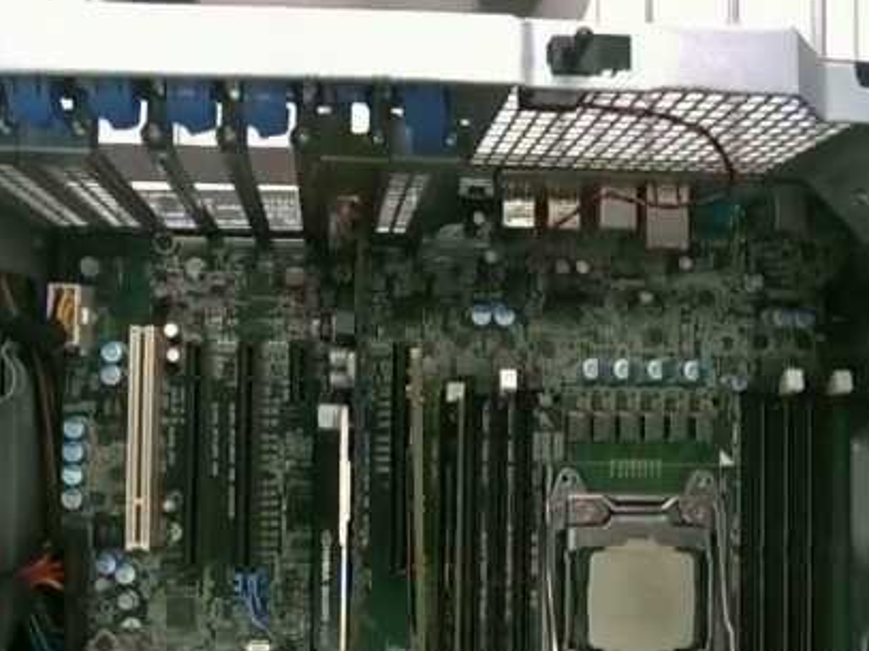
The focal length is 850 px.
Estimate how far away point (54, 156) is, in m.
0.234
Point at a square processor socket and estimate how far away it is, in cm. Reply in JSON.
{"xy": [635, 620], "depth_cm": 33.5}
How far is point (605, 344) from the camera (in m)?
0.345
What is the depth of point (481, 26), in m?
0.193
